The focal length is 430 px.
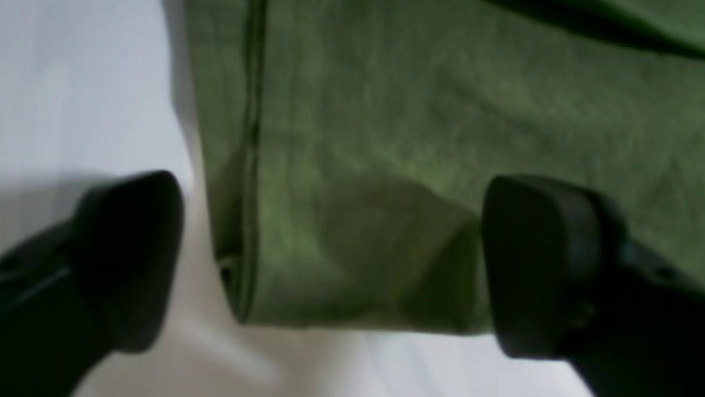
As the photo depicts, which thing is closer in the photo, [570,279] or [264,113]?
[570,279]

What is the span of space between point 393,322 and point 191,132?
79 millimetres

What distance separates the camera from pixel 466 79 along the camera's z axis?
0.406ft

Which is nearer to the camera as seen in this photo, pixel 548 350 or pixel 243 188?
pixel 548 350

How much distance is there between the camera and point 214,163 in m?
0.120

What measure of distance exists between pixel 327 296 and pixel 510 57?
8.7 centimetres

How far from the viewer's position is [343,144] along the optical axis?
0.111 metres

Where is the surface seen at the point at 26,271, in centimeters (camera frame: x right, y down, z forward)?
(-4.9, 1.1, 6.1)

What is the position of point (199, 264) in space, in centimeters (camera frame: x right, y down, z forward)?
(-4.2, 1.8, 11.4)

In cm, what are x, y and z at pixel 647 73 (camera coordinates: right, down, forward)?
(9.0, -3.8, 13.5)

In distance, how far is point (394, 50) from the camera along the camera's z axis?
0.401 feet

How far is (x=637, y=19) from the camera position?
135 mm

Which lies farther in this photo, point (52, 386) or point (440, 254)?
point (440, 254)

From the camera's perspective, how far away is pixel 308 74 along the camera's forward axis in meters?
0.114

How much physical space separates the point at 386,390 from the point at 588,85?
0.106m

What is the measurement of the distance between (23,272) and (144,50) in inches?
3.55

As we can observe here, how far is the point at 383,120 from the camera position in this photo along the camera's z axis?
11.6 centimetres

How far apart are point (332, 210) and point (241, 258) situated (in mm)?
27

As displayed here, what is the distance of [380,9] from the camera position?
0.124m

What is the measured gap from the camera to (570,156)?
0.122 meters

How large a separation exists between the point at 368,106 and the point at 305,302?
5.4 cm
